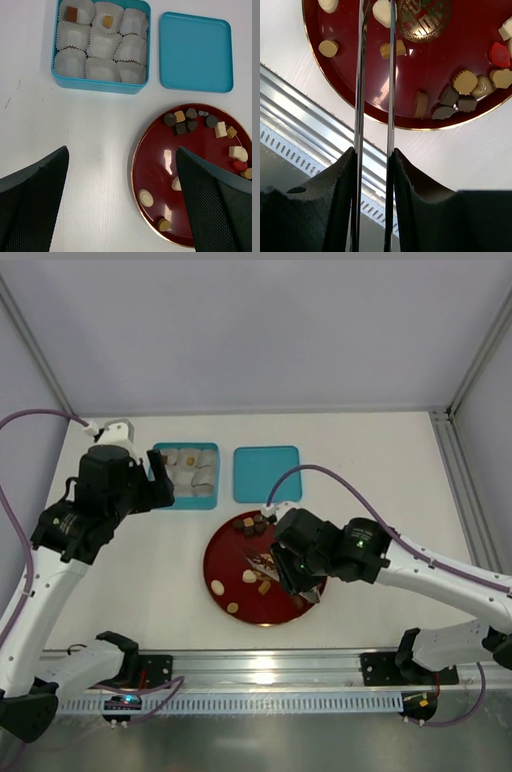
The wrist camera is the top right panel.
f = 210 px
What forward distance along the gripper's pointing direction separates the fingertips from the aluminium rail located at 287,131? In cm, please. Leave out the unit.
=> 14
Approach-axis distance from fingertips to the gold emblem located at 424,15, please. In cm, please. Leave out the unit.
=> 19
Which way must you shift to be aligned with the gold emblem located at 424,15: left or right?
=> right
